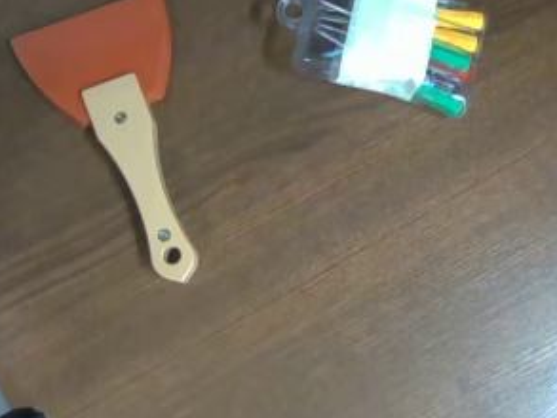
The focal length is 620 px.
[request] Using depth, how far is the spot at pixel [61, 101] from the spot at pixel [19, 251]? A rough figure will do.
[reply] 96 mm.
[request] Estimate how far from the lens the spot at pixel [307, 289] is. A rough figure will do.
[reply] 379 mm.
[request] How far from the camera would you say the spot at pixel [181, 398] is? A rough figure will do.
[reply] 375 mm.
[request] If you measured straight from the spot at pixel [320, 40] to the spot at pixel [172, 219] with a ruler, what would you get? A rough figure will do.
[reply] 139 mm.
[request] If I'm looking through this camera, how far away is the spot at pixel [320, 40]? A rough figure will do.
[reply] 373 mm.
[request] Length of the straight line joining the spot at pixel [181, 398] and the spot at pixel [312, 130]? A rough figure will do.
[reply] 182 mm.
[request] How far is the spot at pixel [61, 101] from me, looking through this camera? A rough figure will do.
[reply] 397 mm.
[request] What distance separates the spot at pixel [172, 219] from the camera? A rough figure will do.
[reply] 373 mm.
